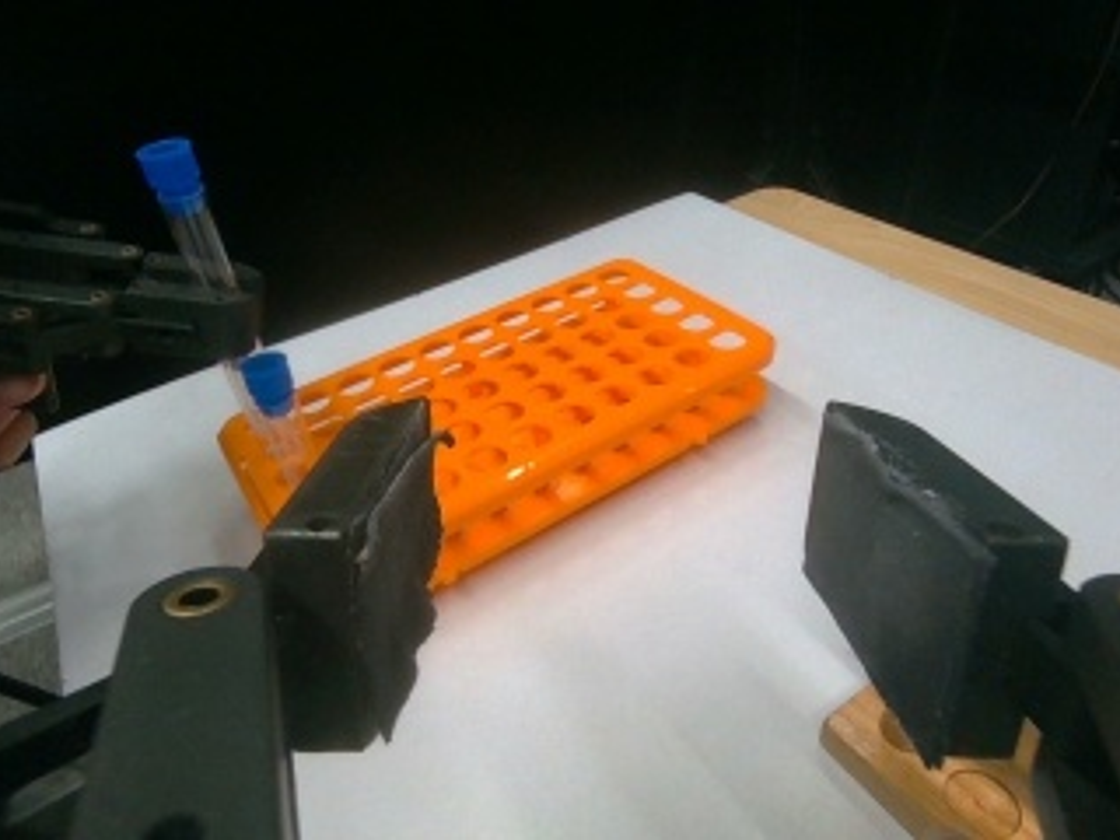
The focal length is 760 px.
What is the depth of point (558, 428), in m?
0.33
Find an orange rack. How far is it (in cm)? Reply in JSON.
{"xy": [593, 376], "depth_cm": 36.0}
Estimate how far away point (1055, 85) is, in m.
1.24
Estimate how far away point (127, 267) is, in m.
0.27
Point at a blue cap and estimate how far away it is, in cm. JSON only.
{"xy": [166, 159], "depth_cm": 23.0}
